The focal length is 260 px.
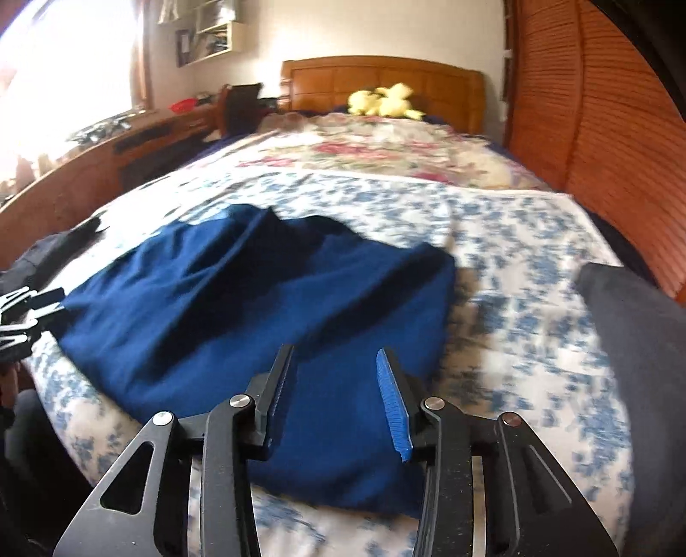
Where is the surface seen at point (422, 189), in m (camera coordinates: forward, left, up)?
(0.564, -0.200, 0.219)

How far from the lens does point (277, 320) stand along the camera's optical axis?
0.246 meters

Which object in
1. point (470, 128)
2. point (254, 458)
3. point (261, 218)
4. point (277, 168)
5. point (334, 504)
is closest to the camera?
point (254, 458)

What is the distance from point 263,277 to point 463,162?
0.848m

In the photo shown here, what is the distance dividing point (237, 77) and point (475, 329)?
2394mm

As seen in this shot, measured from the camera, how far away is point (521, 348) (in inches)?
9.11

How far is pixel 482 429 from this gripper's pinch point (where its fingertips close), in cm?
8.0

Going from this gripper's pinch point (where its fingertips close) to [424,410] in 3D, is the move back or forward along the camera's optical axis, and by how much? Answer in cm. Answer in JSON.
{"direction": "back", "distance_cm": 5.8}

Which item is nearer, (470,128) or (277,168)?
(277,168)

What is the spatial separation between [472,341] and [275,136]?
1329 millimetres

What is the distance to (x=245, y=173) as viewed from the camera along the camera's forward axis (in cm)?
69.6

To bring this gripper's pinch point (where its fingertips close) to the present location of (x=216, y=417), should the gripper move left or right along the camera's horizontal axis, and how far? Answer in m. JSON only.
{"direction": "left", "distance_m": 0.036}

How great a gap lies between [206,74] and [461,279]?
2.546 metres

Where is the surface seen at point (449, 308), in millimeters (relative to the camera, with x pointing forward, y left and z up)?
(248, -114, -24)

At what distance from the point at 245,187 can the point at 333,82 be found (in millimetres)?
1438

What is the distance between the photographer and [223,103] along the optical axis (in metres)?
1.050

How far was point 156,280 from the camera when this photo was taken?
30.7cm

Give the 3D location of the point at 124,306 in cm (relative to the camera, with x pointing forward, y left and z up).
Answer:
(25.5, 26.9, -2.9)

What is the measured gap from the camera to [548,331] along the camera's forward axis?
9.24 inches

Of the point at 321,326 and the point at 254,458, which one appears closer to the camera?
the point at 254,458

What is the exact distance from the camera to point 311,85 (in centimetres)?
148.5

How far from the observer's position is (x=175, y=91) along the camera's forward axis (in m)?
1.409

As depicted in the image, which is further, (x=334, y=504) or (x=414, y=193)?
(x=414, y=193)

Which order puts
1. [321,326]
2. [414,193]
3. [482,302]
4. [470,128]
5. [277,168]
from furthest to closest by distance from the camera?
[470,128] > [277,168] > [414,193] > [482,302] > [321,326]

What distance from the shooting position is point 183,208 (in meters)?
0.533

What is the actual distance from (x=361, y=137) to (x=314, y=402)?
1278 mm

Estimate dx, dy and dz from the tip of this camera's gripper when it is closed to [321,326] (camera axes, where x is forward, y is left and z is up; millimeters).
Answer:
(107, 14, -2)
